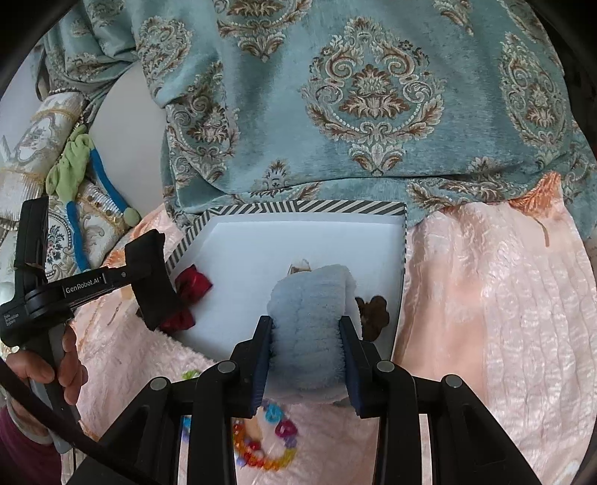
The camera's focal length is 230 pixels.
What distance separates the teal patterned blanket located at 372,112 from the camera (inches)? 10.6 inches
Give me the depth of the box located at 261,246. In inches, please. 12.9 inches
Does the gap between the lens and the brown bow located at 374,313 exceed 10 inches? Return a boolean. false
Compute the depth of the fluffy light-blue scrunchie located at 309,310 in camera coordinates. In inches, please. 4.3 inches
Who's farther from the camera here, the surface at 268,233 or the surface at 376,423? the surface at 268,233
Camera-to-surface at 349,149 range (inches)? 12.1 inches
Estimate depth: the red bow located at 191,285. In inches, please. 11.6 inches
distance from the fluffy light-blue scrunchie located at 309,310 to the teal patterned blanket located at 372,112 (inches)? 12.2 inches
